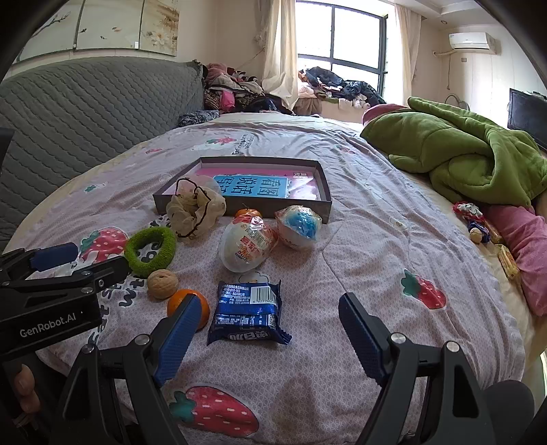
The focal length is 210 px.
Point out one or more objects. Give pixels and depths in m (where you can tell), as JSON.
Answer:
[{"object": "cream scrunchie", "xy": [194, 212]}, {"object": "window", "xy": [356, 37]}, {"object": "pink pillow", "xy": [527, 240]}, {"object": "green blanket", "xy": [455, 151]}, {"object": "shallow grey box", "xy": [328, 202], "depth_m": 0.302}, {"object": "blue snack pack", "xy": [247, 313], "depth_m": 0.167}]

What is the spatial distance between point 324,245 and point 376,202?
19.2 cm

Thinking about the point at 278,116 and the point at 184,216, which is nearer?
the point at 184,216

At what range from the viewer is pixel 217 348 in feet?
0.52

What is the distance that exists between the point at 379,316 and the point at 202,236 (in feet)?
0.77

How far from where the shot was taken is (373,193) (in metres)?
0.41

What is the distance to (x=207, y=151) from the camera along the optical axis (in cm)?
61.4

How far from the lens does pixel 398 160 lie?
60.3 cm

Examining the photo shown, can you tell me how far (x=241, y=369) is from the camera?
0.473 feet

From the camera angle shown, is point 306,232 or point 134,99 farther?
point 134,99

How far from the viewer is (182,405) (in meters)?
0.12

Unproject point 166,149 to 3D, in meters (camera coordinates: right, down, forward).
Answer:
(-0.389, -0.336, 0.659)

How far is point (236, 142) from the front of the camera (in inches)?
27.17

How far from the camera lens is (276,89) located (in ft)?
6.60

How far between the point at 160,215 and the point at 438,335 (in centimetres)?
43.7

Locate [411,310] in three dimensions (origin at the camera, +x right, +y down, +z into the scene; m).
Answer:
(0.152, 0.077, 0.181)

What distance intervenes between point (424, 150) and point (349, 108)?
2466 mm

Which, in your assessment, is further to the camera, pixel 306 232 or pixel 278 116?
pixel 278 116
